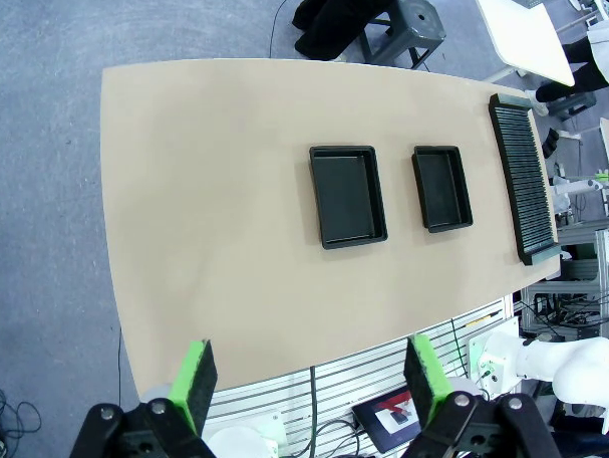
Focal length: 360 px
Estimate how far from the lens the long black slotted rack at 523,180 is. (in inches)
35 in
how far away is the point at 480,279 from the camera in this shot
(in inches)
32 in
Guess how far the point at 148,213 is from the lens. (in inches)
22 in
